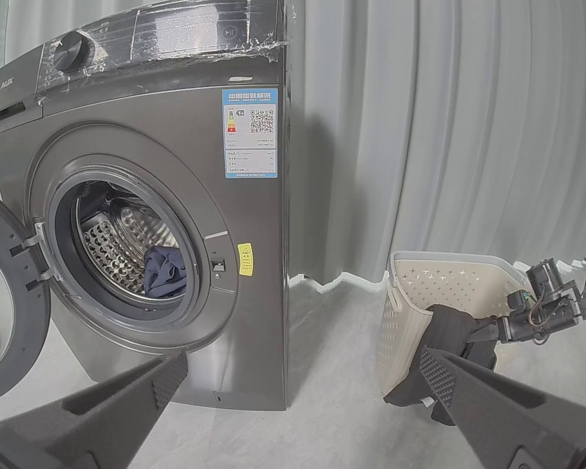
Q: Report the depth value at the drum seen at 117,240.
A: Looks like 641 mm.
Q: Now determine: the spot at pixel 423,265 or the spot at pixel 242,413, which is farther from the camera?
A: The spot at pixel 423,265.
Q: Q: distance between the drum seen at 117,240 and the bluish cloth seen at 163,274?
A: I'd say 222 mm.
